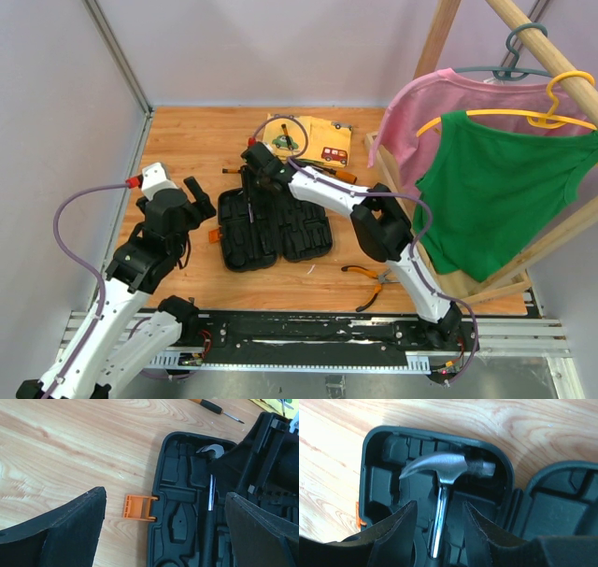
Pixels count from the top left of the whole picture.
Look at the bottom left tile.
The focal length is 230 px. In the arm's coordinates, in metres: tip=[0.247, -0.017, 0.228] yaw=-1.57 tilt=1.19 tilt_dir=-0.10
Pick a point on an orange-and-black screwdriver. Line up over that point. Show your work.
Orange-and-black screwdriver: at (207, 404)
Where the gripper would land: (129, 521)
Offset right in the image ≈ 0.125 m
Offset up in the image ≈ 0.213 m
Image right, in the arm's axes = (cos(yaw), sin(yaw)) = (cos(-1.57), sin(-1.57)) = (0.001, -1.000)
Image up, in the arm's axes = (-sin(yaw), cos(yaw)) = (1.000, 0.001)
Move = offset right × image right + offset up × image up = 0.125 × (0.001, -1.000) + 0.213 × (1.000, 0.001) = (0.213, -0.125) m
Target = tip + move = (0.247, -0.017) + (0.213, -0.125) = (0.460, -0.142) m
Length of the move = √(0.213² + (-0.125)²) = 0.247 m
Lined up before the move (within 0.02 m)? 0.247 ≥ 0.02, so no
